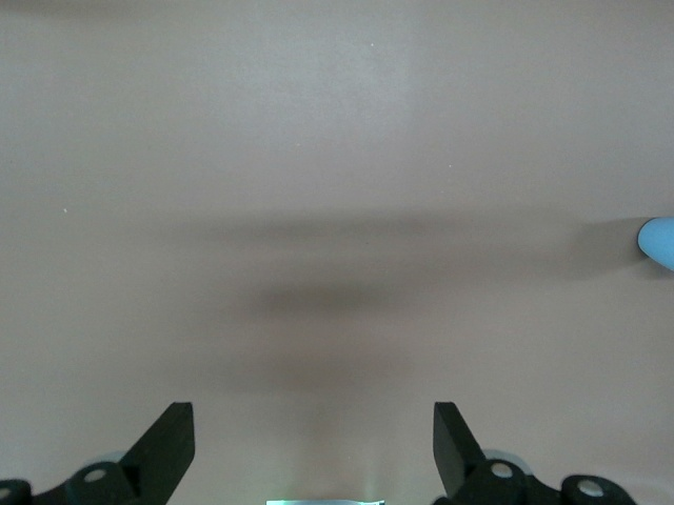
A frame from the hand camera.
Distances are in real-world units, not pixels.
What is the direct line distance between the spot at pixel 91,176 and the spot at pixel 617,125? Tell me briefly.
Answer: Best guess: 67.3 cm.
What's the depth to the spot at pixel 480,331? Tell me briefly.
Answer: 60.1 cm.
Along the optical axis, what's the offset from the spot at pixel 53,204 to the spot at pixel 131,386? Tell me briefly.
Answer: The spot at pixel 131,386 sits 8.7 cm further back.
